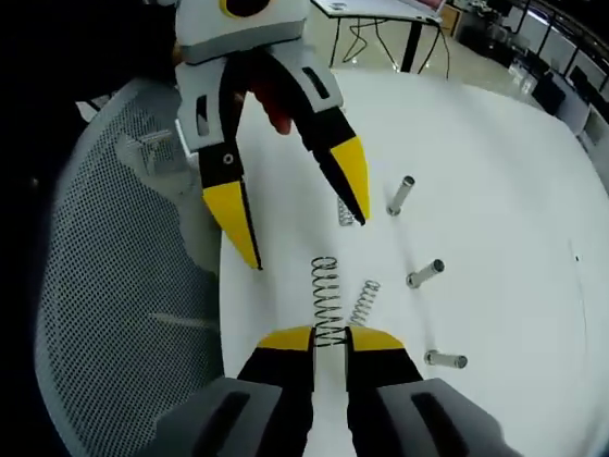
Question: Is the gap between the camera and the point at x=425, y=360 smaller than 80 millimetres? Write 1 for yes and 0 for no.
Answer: 0

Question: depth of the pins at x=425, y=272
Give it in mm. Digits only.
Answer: 180

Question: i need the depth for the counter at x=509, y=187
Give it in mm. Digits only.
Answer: 262

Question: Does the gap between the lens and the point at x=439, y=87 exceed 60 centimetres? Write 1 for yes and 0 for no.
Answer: 0

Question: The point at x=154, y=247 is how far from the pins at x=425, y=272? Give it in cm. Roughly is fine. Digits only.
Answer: 26

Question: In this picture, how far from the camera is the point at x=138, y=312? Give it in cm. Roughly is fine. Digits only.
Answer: 16

